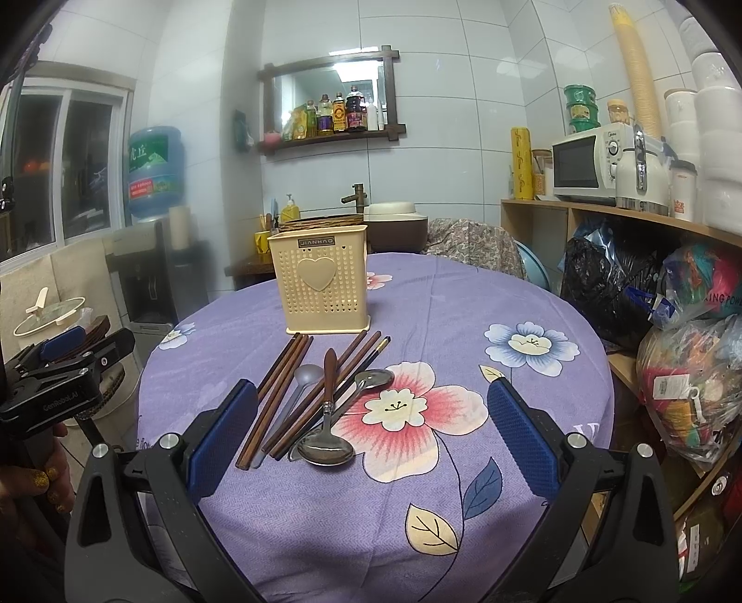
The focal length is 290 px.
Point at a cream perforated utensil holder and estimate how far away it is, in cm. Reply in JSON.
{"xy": [320, 265], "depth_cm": 39.4}
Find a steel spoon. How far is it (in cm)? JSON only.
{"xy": [307, 375], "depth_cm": 32.3}
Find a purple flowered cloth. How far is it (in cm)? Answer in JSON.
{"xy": [434, 507], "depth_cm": 15.6}
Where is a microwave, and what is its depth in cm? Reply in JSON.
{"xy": [585, 160], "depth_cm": 68.2}
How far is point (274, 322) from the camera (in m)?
0.482
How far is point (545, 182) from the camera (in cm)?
101.7
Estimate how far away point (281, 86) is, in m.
1.203
